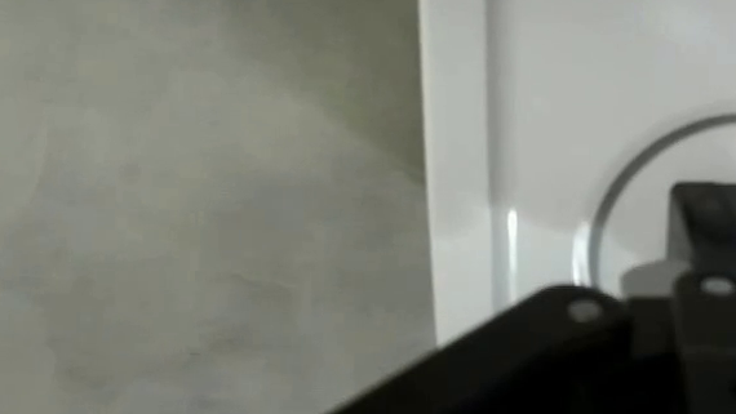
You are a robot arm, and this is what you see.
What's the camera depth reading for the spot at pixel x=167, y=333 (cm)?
36.3

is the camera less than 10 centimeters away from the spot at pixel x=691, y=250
Nope.

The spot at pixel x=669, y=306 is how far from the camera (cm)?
12.3

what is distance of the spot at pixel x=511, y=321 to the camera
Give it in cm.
11.7

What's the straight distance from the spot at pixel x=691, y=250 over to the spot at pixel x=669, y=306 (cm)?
2.0

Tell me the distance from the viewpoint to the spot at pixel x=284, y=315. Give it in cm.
35.7

